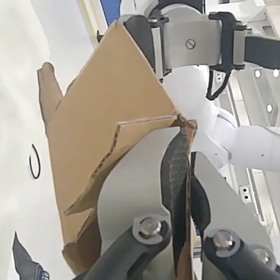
* **depth margin the surface at [269, 101] over the surface at [36, 65]:** 206 in.
* **the surface at [42, 34] distance from viewpoint:** 24 in.
* **the surface at [102, 260] distance from the surface at [42, 34]:** 23 in.
* **camera-nearest of the surface at [102, 260] and the surface at [181, 181]:** The surface at [102, 260].
